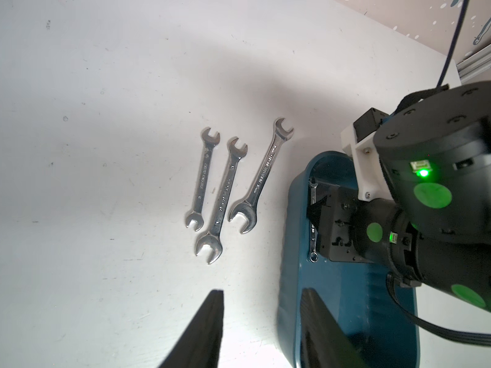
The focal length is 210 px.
In gripper-forward terms, how far away is the small chromed wrench near (210, 238) from the tips? (Unit: cm) Round it.
Moving straight along its axis, the tool tip reaches the level of the small chromed wrench near (210, 238) after 12 cm.
Looking at the image, is the small chromed wrench near (210, 238) situated on the gripper's left or right?
Aligning the TCP with the small chromed wrench near (210, 238) requires a shift to the left.
